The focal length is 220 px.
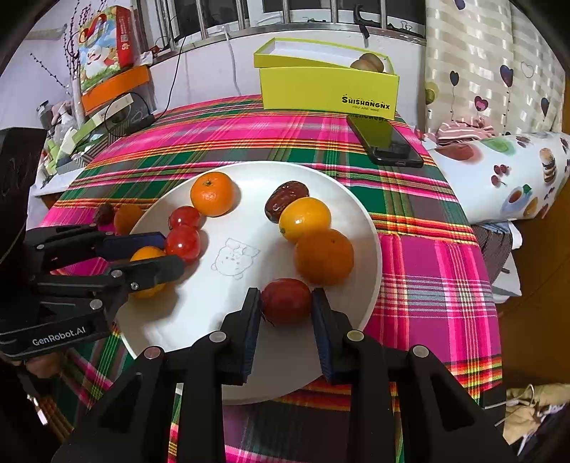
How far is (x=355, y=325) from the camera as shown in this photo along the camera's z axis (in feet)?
0.33

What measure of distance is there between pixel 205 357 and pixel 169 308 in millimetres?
90

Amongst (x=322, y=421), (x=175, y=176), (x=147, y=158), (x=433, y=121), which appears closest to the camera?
(x=322, y=421)

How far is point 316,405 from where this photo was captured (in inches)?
3.61

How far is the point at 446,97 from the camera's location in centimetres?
39.2

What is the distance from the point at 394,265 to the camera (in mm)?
148

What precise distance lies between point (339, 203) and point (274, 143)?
0.556 feet

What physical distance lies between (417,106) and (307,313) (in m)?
0.71

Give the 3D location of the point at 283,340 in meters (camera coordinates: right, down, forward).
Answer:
(-0.001, 0.063, 0.116)

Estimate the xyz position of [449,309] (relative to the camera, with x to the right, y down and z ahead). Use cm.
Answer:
(11.9, 5.5, 11.7)

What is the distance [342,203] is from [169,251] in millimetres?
134

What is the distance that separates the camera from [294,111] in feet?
1.29

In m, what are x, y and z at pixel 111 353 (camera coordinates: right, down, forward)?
(-0.136, 0.094, 0.110)

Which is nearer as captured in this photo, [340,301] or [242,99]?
[340,301]

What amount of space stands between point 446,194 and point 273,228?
7.83 inches

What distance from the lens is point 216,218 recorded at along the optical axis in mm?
186

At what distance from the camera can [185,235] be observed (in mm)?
148

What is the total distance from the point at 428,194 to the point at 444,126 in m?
0.45

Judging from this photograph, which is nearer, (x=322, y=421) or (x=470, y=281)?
(x=322, y=421)

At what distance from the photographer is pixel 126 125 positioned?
0.52 m

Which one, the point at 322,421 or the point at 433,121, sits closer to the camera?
the point at 322,421

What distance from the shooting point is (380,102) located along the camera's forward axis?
33.6cm

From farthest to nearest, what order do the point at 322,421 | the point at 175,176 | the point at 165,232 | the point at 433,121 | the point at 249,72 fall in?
the point at 249,72
the point at 433,121
the point at 175,176
the point at 165,232
the point at 322,421
